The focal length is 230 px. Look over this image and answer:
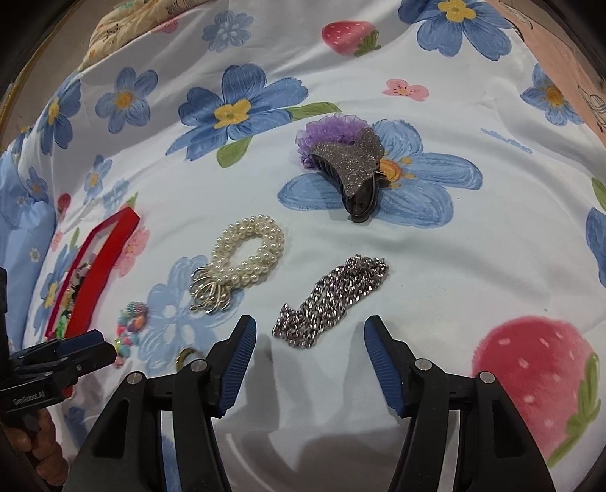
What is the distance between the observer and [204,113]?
37.1cm

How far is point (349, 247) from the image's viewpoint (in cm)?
15.0

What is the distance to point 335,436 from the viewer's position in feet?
0.29

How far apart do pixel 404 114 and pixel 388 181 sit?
16.1 centimetres

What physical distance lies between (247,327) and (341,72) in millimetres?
449

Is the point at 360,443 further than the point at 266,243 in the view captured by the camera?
No

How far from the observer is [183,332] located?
14.9cm

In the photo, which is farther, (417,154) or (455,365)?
(417,154)

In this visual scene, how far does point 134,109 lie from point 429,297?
61.7 centimetres

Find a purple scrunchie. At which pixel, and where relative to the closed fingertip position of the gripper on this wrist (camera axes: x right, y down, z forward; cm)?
(329, 128), offset (2.0, -16.7, 7.6)

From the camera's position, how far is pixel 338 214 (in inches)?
6.65

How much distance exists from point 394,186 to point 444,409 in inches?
6.33

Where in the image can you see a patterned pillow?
(125, 22)

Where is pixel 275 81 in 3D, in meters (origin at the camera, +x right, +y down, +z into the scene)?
(-0.064, -0.348, 0.356)

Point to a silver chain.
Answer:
(333, 298)

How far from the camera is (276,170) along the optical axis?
0.23 metres

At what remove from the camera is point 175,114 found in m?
0.37

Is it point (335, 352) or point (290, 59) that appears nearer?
point (335, 352)

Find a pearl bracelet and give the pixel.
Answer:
(246, 257)

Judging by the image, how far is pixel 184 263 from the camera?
18.8cm

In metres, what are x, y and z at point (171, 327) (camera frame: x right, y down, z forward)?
(-0.107, 0.053, 0.155)
